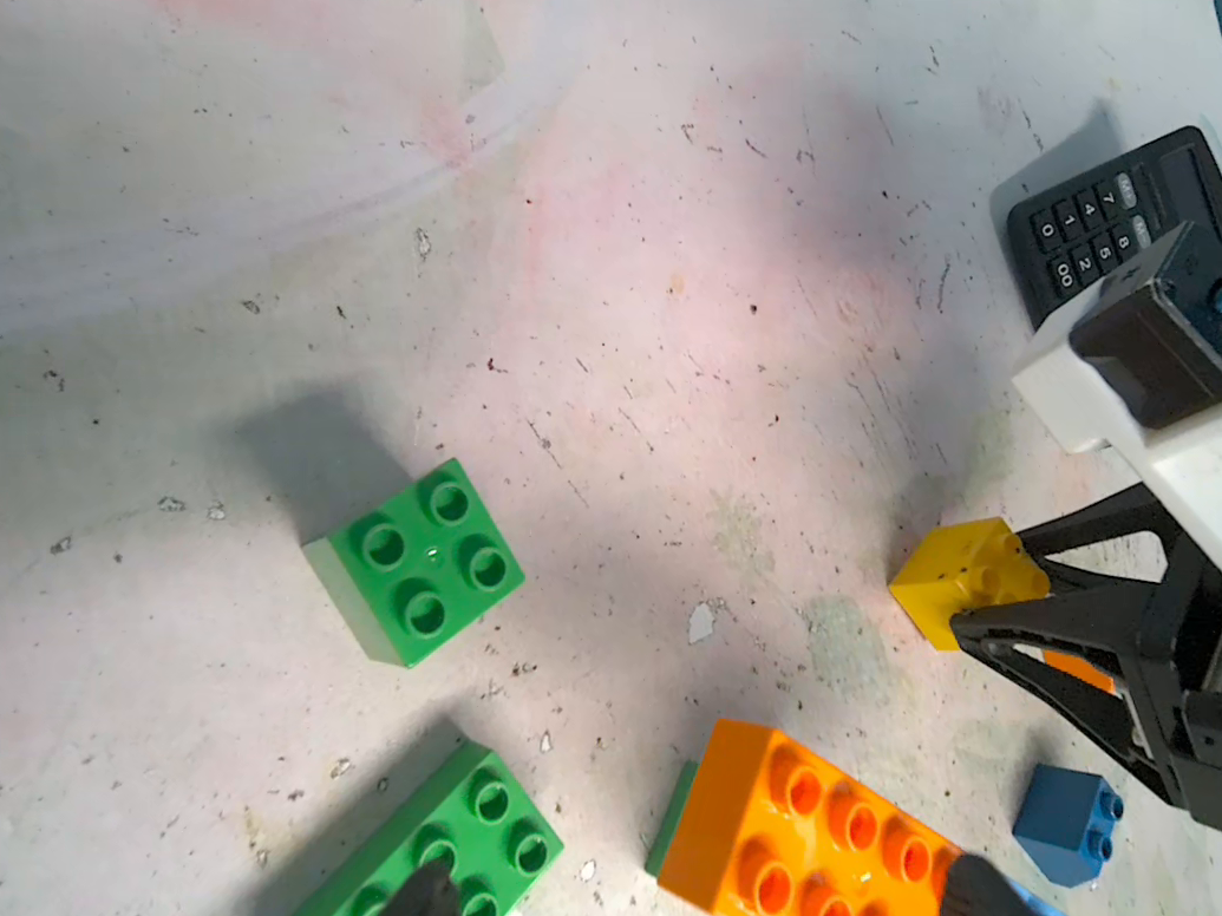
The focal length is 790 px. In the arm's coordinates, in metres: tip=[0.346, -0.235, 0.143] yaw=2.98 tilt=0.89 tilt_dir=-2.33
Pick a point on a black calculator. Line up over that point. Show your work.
Black calculator: pixel (1112, 215)
Going straight down, the gripper lands at: (401, 738)
Gap right in the image ≈ 0.321 m
Gap up in the image ≈ 0.211 m
Image right, in the arm's axes = (cos(yaw), sin(yaw)) = (cos(2.98), sin(2.98)) = (-0.987, 0.161)
Image up, in the arm's axes = (-sin(yaw), cos(yaw)) = (-0.161, -0.987)
Move = gap right · image right + gap up · image up = 0.321 · (-0.987, 0.161) + 0.211 · (-0.161, -0.987) = (-0.351, -0.157) m
Target = tip + move = (0.346, -0.235) + (-0.351, -0.157) = (-0.005, -0.392) m
Distance to move = √((-0.351)² + (-0.157)²) = 0.385 m
Already lined up (within 0.02 m)? 0.385 ≥ 0.02, so no
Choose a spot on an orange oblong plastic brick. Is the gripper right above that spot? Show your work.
Orange oblong plastic brick: pixel (810, 859)
Going straight down, the gripper lands at: (401, 738)
Gap right in the image ≈ 0.047 m
Gap up in the image ≈ -0.013 m
Image right, in the arm's axes = (cos(yaw), sin(yaw)) = (cos(2.98), sin(2.98)) = (-0.987, 0.161)
Image up, in the arm's axes = (-sin(yaw), cos(yaw)) = (-0.161, -0.987)
Move = gap right · image right + gap up · image up = 0.047 · (-0.987, 0.161) + (-0.013) · (-0.161, -0.987) = (-0.044, 0.020) m
Target = tip + move = (0.346, -0.235) + (-0.044, 0.020) = (0.302, -0.215) m
Distance to move = √((-0.044)² + 0.020²) = 0.048 m
Lined up (within 0.02 m)? 0.048 ≥ 0.02, so no
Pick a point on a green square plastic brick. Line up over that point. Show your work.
Green square plastic brick: pixel (420, 563)
Going straight down, the gripper lands at: (401, 738)
Gap right in the image ≈ -0.009 m, after correcting for the viewing angle (in raw pixels, the point is right of the landing spot)
Gap up in the image ≈ 0.038 m
Image right, in the arm's axes = (cos(yaw), sin(yaw)) = (cos(2.98), sin(2.98)) = (-0.987, 0.161)
Image up, in the arm's axes = (-sin(yaw), cos(yaw)) = (-0.161, -0.987)
Move = gap right · image right + gap up · image up = -0.009 · (-0.987, 0.161) + 0.038 · (-0.161, -0.987) = (0.003, -0.039) m
Target = tip + move = (0.346, -0.235) + (0.003, -0.039) = (0.349, -0.274) m
Distance to move = √(0.003² + (-0.039)²) = 0.039 m
Already lined up (within 0.02 m)? 0.039 ≥ 0.02, so no
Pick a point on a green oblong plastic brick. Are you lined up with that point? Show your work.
Green oblong plastic brick: pixel (423, 839)
Going straight down, the gripper lands at: (401, 738)
Gap right in the image ≈ 0.001 m
Gap up in the image ≈ -0.018 m
Image right, in the arm's axes = (cos(yaw), sin(yaw)) = (cos(2.98), sin(2.98)) = (-0.987, 0.161)
Image up, in the arm's axes = (-sin(yaw), cos(yaw)) = (-0.161, -0.987)
Move = gap right · image right + gap up · image up = 0.001 · (-0.987, 0.161) + (-0.018) · (-0.161, -0.987) = (0.002, 0.018) m
Target = tip + move = (0.346, -0.235) + (0.002, 0.018) = (0.348, -0.217) m
Distance to move = √(0.002² + 0.018²) = 0.018 m
Lined up (within 0.02 m)? 0.018 < 0.02, so yes
